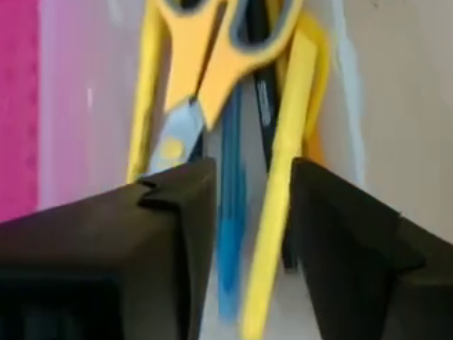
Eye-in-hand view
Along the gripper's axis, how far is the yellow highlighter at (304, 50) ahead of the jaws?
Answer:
About 9.8 cm along the axis.
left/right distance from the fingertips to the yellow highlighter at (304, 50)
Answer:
Around 3.6 cm right.
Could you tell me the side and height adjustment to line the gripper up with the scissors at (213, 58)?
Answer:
The offset is 0.5 cm left and 0.6 cm up.
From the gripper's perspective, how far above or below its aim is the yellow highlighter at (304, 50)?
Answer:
That's 1.1 cm up, gripper frame.
